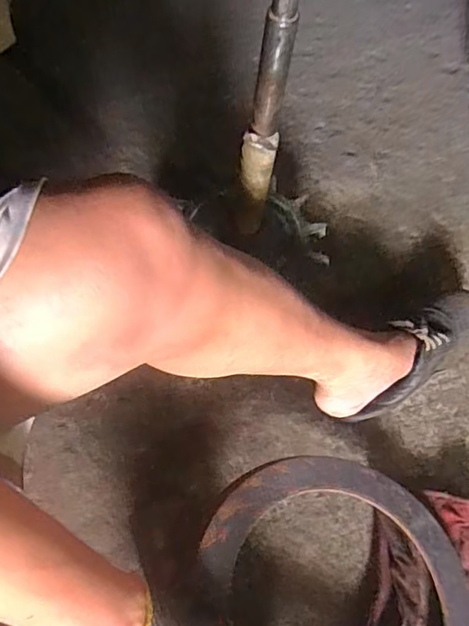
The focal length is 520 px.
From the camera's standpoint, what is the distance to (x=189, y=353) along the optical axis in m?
0.427

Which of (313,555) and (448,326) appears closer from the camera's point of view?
(313,555)

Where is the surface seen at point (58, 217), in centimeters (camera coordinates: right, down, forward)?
(-10.7, -5.6, 31.8)

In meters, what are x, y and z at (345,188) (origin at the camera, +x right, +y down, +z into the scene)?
(0.193, -0.211, 0.986)

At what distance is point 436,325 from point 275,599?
44.6 cm

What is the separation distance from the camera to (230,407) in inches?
29.26

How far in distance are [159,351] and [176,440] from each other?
0.348m

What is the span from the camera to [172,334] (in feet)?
1.291

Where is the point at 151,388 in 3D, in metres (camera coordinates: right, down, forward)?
(-0.120, 0.113, 0.736)

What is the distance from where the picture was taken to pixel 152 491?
0.671m

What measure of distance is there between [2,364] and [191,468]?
421 millimetres

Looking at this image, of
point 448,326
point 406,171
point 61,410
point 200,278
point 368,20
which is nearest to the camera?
point 200,278

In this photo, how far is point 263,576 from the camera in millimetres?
639

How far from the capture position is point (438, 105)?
3.654 feet

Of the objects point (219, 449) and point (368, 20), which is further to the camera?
point (368, 20)

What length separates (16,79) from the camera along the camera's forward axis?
1212 mm

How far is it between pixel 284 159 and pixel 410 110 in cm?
28.3

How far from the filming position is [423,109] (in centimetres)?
110.5

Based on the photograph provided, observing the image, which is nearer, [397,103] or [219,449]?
[219,449]

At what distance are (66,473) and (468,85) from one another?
42.47 inches

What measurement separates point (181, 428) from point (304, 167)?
54.8cm

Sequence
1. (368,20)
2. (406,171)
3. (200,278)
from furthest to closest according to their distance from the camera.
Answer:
(368,20)
(406,171)
(200,278)

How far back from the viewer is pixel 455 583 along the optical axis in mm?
625
